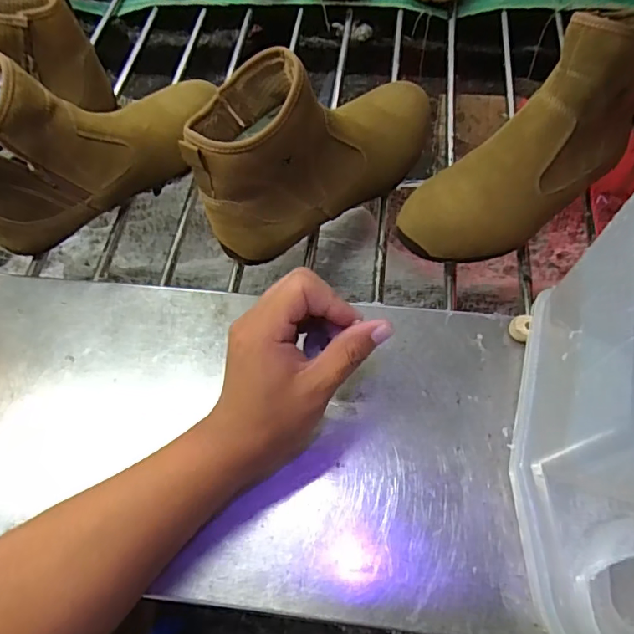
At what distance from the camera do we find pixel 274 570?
33.9 centimetres

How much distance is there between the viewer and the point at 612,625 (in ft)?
0.92

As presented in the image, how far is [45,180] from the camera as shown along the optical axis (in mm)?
453

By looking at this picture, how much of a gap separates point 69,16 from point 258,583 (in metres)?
0.56

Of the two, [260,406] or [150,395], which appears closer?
[260,406]

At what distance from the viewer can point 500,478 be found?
360mm

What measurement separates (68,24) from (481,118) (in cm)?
50.2

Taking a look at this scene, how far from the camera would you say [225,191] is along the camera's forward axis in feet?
1.36

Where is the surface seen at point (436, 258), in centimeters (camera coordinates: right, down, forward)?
(10.9, -5.4, 45.2)

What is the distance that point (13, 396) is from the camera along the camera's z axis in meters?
0.41

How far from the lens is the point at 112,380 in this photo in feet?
1.34

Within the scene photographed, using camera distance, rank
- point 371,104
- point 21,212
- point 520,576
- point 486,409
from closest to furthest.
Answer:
1. point 520,576
2. point 486,409
3. point 21,212
4. point 371,104

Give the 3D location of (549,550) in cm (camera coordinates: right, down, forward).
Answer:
(14.5, 14.5, 30.7)

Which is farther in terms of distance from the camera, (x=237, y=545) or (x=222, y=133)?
(x=222, y=133)

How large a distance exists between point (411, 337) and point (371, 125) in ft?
0.73

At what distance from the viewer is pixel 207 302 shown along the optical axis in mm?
441

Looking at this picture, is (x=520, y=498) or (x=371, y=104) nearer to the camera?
(x=520, y=498)

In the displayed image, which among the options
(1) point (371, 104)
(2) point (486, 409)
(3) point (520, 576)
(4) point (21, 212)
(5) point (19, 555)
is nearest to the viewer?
(5) point (19, 555)

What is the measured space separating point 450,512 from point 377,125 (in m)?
0.36

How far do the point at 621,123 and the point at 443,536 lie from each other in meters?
0.41

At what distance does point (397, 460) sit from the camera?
0.37 meters

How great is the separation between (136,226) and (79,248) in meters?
0.10

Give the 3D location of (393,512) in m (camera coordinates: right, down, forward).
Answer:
(0.054, 0.139, 0.352)
